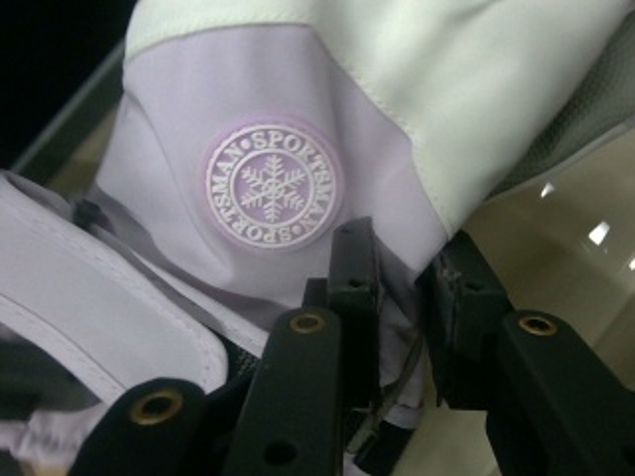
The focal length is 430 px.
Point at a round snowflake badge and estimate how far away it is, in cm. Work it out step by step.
Position in the image: (274, 183)
Edge pixels: (205, 185), (338, 185)
Size in pixels = 338 − 205 = 133 px
True size ≈ 2.5 cm
Depth = focal length × true size / size in pixels = 430 × 2.5 / 133 = 8.1 cm
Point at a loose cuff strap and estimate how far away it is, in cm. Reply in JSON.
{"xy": [84, 306], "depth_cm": 9.4}
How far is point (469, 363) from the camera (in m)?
0.08
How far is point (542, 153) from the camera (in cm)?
9.3
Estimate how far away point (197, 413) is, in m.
0.05
